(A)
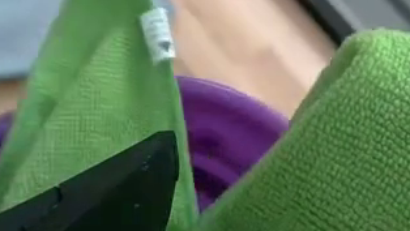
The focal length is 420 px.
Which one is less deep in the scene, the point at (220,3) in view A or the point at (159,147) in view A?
the point at (159,147) in view A

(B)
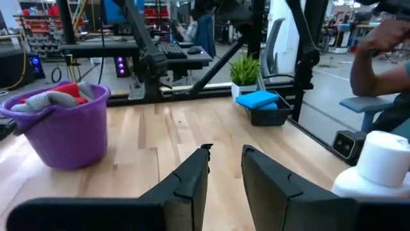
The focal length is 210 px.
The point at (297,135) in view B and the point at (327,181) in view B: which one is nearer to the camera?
the point at (327,181) in view B

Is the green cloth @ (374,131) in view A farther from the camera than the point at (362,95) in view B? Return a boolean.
false

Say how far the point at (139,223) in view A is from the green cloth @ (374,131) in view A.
roughly 0.055 metres

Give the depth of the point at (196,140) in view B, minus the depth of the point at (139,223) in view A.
0.398 metres

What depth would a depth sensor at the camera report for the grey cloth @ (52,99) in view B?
roughly 0.302 metres

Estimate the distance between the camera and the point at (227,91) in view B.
roughly 0.757 metres

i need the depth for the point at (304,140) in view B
roughly 0.484 metres

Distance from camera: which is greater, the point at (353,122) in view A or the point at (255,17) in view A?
the point at (255,17) in view A

